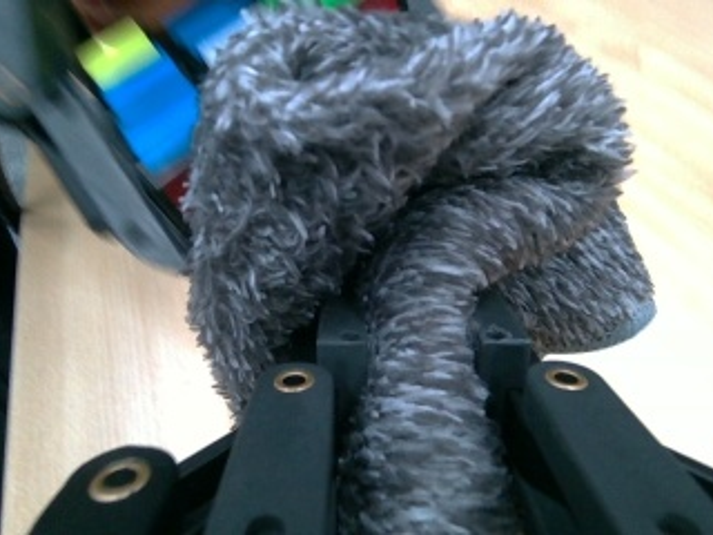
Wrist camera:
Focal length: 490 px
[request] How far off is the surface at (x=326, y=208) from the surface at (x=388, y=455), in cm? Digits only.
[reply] 3.9
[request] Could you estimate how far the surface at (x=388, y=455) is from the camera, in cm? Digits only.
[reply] 6.7
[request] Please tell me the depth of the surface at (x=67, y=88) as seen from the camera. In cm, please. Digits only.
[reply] 8.9
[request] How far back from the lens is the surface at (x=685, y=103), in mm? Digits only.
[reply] 313
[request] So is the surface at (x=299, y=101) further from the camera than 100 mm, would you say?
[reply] No
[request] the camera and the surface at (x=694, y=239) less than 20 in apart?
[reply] Yes
